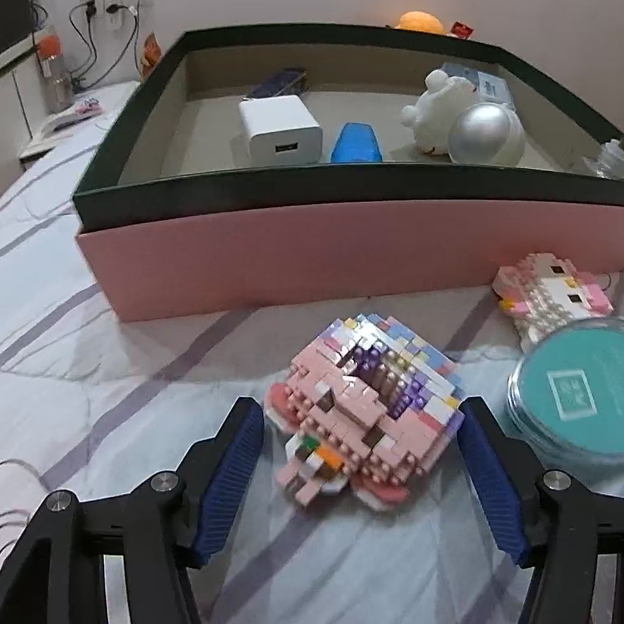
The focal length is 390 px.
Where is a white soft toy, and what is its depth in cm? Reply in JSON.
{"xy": [447, 96], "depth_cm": 18.7}
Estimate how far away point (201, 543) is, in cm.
6.3
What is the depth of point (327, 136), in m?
0.228
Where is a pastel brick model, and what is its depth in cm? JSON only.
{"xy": [541, 291], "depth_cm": 13.8}
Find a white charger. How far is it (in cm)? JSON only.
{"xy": [283, 132], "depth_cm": 18.4}
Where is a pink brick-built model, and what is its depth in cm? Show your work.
Pixel: (367, 402)
Opposite edges: (291, 367), (428, 472)
Apparent span = √((428 − 291)² + (472 − 367)²) = 173 px
Physical span ≈ 5.0 cm
Distance from the camera = focal length × physical span ÷ apparent span = 390 × 5.0 ÷ 173 = 11.3 cm
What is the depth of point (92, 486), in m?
0.091
